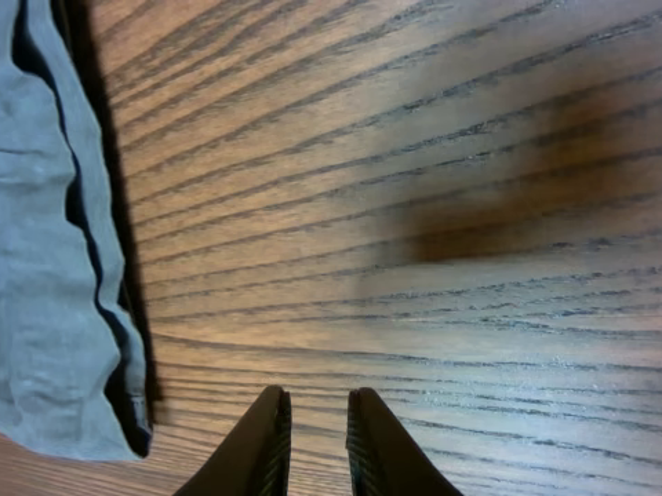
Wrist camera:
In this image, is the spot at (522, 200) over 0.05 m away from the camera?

yes

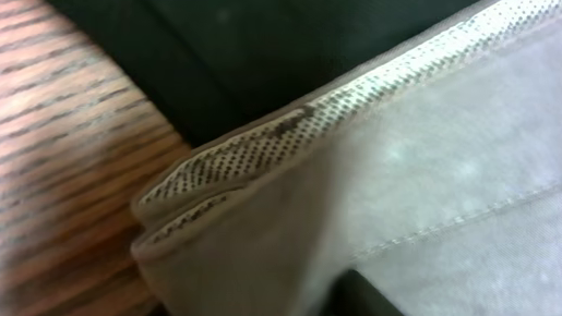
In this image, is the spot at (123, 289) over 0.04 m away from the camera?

yes

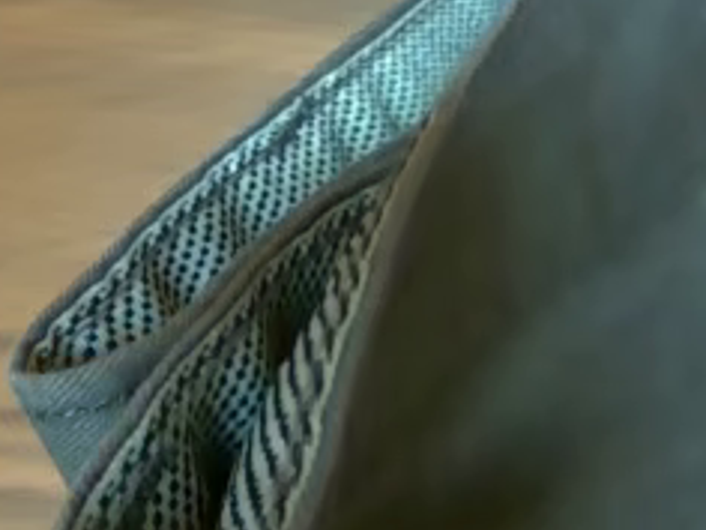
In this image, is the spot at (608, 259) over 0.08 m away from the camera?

yes

